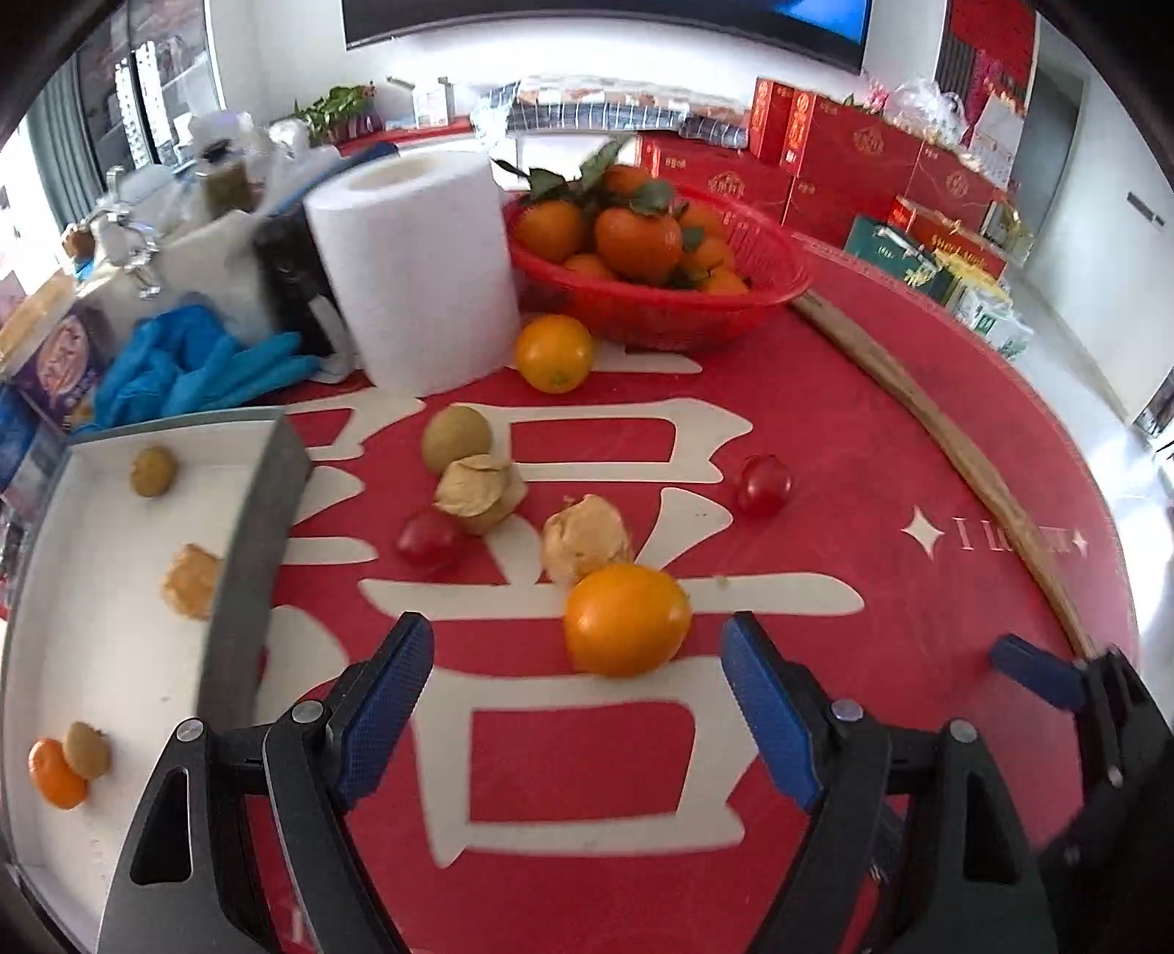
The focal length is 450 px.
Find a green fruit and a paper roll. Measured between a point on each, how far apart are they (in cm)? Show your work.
Green fruit: pixel (455, 439), depth ~ 15.8 cm
Paper roll: pixel (418, 271), depth ~ 14.8 cm
Offset in the image plane ~ 6.7 cm
Depth offset = 15.8 - 14.8 = 1.0 cm
Total distance = sqrt(offset in the image plane**2 + depth offset**2) = sqrt(6.7**2 + 1.0**2) = 6.8 cm
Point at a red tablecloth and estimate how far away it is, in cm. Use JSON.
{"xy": [844, 411], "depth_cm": 20.2}
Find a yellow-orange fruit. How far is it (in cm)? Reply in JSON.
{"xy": [626, 620], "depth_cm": 11.7}
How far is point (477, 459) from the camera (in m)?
0.150
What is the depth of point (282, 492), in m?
0.152
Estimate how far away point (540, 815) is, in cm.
11.1
